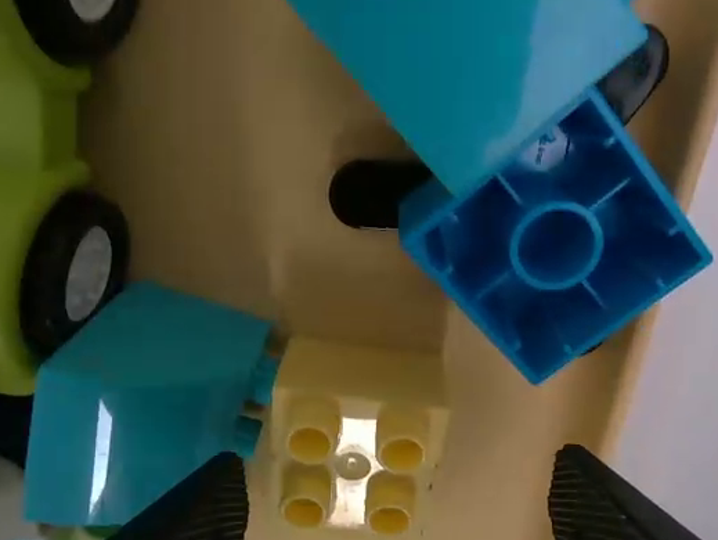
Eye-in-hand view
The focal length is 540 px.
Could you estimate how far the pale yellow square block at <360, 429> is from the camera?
97 millimeters
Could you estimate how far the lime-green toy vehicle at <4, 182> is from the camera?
84 millimeters
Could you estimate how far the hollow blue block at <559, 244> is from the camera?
79 millimeters
